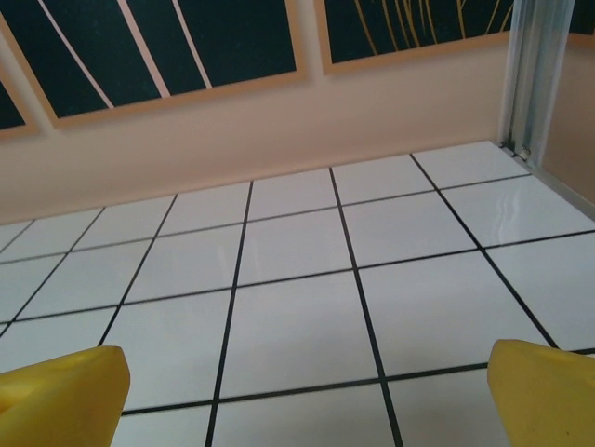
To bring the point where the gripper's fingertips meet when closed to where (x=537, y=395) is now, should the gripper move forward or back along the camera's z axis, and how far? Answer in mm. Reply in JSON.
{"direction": "back", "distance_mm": 19}

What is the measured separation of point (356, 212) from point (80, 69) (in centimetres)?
36.6

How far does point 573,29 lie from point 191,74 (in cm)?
41.6

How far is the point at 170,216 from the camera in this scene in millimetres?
427

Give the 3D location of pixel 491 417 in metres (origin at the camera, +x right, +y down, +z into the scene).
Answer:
(0.099, 0.097, 0.185)

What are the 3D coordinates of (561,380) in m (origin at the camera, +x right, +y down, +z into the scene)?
(0.049, 0.029, 0.068)

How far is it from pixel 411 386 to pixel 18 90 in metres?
0.532

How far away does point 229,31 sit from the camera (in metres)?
0.413

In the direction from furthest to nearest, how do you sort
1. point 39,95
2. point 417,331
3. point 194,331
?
point 39,95
point 194,331
point 417,331

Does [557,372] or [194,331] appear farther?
[194,331]

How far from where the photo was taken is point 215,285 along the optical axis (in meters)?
0.309

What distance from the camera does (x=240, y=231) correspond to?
1.223ft

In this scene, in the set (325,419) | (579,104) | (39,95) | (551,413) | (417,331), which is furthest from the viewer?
(39,95)

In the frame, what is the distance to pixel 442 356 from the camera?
8.53 inches

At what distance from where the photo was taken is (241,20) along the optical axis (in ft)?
1.339

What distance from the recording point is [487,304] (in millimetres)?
242

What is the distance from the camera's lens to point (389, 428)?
0.188 metres

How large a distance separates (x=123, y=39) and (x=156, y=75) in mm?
50

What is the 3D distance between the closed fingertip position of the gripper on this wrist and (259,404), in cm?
13.9

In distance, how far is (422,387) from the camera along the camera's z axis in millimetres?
203

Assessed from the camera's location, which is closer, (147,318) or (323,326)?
(323,326)

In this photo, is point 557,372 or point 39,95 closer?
point 557,372

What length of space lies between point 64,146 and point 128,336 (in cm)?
33.0

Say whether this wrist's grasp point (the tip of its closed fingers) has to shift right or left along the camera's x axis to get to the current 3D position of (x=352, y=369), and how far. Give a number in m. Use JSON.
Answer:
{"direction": "right", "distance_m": 0.031}

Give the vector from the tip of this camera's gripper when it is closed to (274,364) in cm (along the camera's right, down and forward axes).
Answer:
(-1.6, 5.3, 14.0)

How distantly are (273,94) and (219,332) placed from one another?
305 mm

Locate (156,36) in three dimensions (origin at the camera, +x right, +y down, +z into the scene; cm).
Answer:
(-16.0, -21.7, 41.4)
